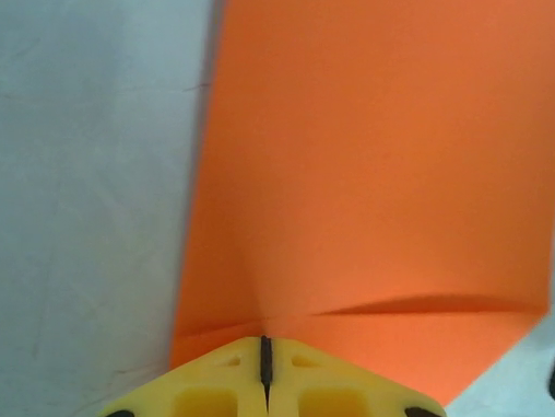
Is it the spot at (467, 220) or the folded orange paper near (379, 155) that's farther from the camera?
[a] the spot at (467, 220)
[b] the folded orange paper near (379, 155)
a
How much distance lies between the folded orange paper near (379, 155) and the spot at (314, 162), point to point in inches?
0.7 in
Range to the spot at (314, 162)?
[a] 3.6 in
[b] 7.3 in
a
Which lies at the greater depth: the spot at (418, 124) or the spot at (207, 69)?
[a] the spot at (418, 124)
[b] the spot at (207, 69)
a
